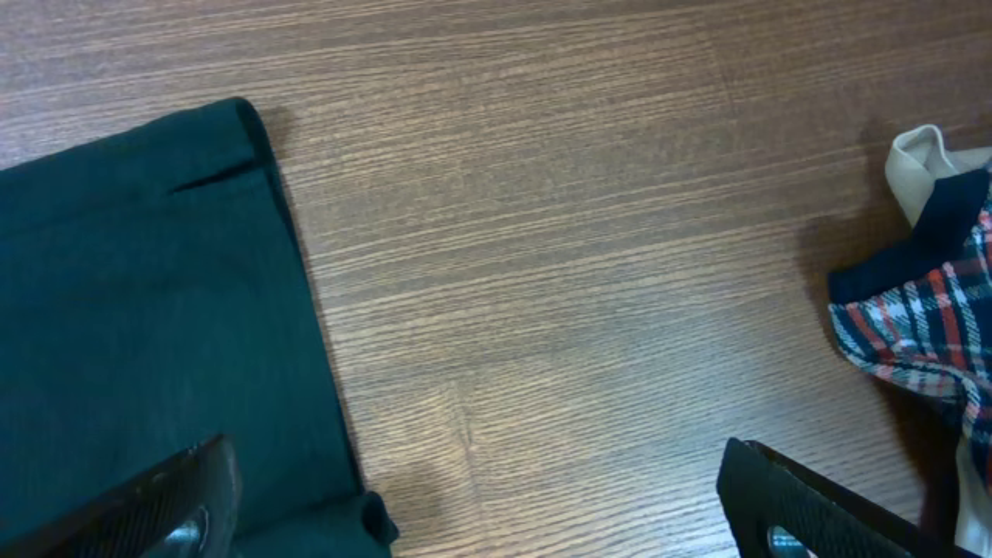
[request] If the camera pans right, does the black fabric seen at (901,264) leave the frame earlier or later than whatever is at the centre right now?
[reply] later
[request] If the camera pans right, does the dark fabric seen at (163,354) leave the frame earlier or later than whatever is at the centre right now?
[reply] earlier
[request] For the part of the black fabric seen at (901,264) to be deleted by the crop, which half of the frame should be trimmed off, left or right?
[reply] right
